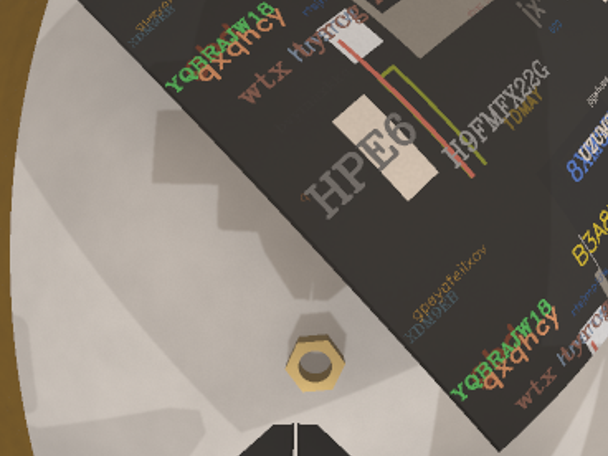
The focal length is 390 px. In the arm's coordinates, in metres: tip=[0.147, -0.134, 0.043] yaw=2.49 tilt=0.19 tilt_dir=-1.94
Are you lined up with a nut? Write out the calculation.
Nut: pixel (314, 379)
Where the gripper would land: (302, 383)
Offset right in the image ≈ 0.006 m
Offset up in the image ≈ 0.004 m
Image right, in the arm's axes = (cos(yaw), sin(yaw)) = (cos(2.49), sin(2.49)) = (-0.795, 0.606)
Image up, in the arm's axes = (-sin(yaw), cos(yaw)) = (-0.606, -0.795)
Move = offset right × image right + offset up × image up = 0.006 × (-0.795, 0.606) + 0.004 × (-0.606, -0.795) = (-0.007, 0.000) m
Goal = tip + move = (0.147, -0.134) + (-0.007, 0.000) = (0.140, -0.134) m
Length of the move = √((-0.007)² + 0.000²) = 0.007 m
Lined up (within 0.02 m)? 0.007 < 0.02, so yes
